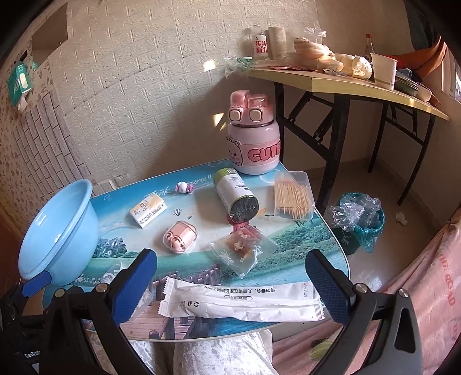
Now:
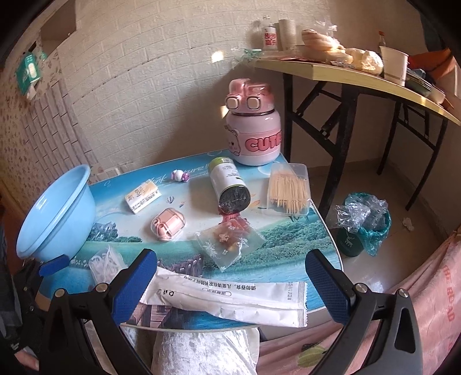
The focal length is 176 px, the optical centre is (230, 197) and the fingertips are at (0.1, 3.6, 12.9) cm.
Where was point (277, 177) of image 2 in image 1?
[280, 185]
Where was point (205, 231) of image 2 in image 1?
[219, 241]
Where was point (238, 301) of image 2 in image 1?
[261, 304]
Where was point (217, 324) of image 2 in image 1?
[242, 328]
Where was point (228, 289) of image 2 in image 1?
[249, 293]
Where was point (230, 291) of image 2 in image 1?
[251, 296]
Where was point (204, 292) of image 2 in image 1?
[226, 299]
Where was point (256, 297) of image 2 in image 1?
[276, 298]
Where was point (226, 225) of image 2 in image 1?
[238, 234]
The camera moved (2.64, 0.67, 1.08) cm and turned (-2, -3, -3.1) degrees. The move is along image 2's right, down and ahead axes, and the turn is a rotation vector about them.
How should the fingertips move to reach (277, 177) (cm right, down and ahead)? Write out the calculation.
Match in image 1: (280, 185)
Lens distortion: small
Corrected for the turn = (280, 185) rotated by (2, 3, 3.1) degrees = (291, 182)
Shift in x = 291 - 277 = 14 px
Pixels from centre = 291 - 230 = 61 px
Depth = (focal length × move right - pixels from centre × move ahead) / shift = (176 × 2.64 - 61 × 1.08) / 14 = (464.64 - 65.88) / 14 = 398.76 / 14 = 28.5 cm
Right of the camera ≈ 7.7 cm
Down from the camera ≈ -3.4 cm
Offset = (right, down, depth) - fingertips = (7.7, -3.4, 28.5) - (0.1, 3.6, 12.9) = (7.6, -7.0, 15.6) cm
Is that point where the fingertips would close? no
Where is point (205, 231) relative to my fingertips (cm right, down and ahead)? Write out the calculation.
Match in image 1: (219, 241)
Lens distortion: small
Corrected for the turn = (219, 241) rotated by (2, 3, 3.1) degrees = (226, 234)
Shift in x = 226 - 205 = 21 px
Pixels from centre = 226 - 230 = -4 px
Depth = (focal length × move right - pixels from centre × move ahead) / shift = (176 × 2.64 - (-4) × 1.08) / 21 = (464.64 - (-4.32)) / 21 = 468.96 / 21 = 22.3 cm
Right of the camera ≈ -3.3 cm
Down from the camera ≈ 4.4 cm
Offset = (right, down, depth) - fingertips = (-3.3, 4.4, 22.3) - (0.1, 3.6, 12.9) = (-3.4, 0.8, 9.4) cm
Is that point where the fingertips would close? no
